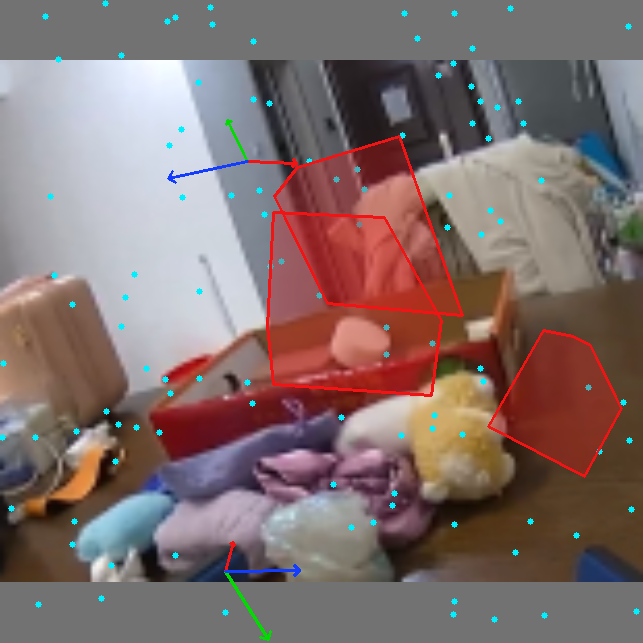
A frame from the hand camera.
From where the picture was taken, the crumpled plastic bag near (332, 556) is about 0.26 metres away.
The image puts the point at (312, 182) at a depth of 4.24 metres.
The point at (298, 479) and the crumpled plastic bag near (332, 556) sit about 0.10 metres from each other.
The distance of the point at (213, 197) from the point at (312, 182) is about 1.41 metres.
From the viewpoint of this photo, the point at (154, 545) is 0.38 metres away.
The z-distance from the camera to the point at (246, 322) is 3.16 metres.
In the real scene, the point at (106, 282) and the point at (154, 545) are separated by 3.26 metres, point to point.
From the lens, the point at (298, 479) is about 0.36 metres away.
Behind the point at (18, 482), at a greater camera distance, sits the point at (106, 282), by 2.66 metres.
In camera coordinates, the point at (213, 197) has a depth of 2.98 metres.
